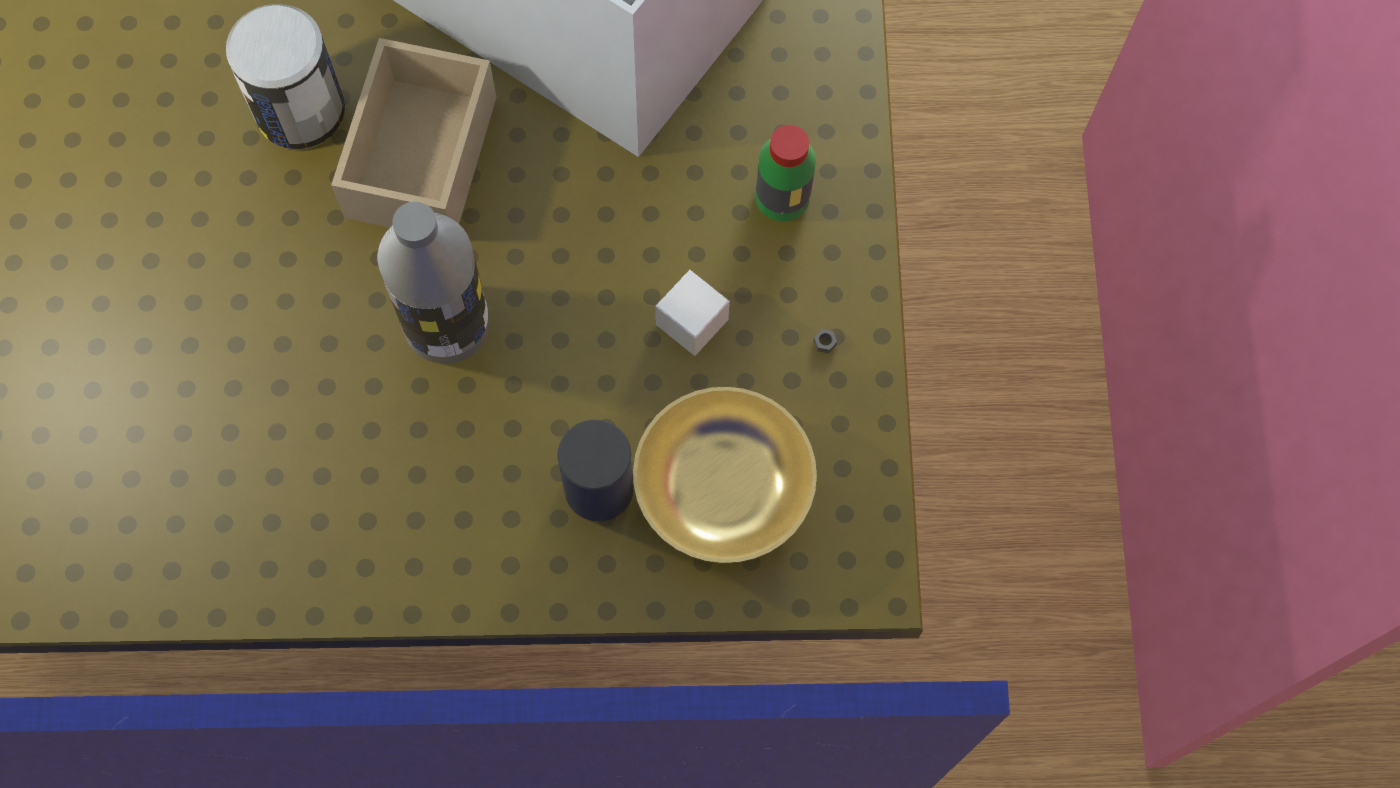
In three-dimensional space, how far apart are the bin seen at 414,133 and the bottle seen at 785,174? (Unit: m) Answer in JSON.
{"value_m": 0.32}
The cube seen at 692,312 is how far from the bowl seen at 724,474? (Unit: m) Answer in JSON.
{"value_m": 0.13}
How much distance lies between the surface at 441,51 and the surface at 562,455, point to point? (Unit: m) Answer in JSON.
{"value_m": 0.36}
distance from camera to the cube seen at 692,312? (Unit: m) Answer in JSON.
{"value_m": 1.39}
Tell me the distance from the viewpoint to the surface at 318,207. (Unit: m) Answer in JSON.
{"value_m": 1.46}
Please tell me the depth of the bin seen at 414,133 as seen from the camera. (Unit: m) Answer in JSON.
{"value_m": 1.48}
What's the depth of the bottle seen at 785,174 in this frame? (Unit: m) Answer in JSON.
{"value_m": 1.39}
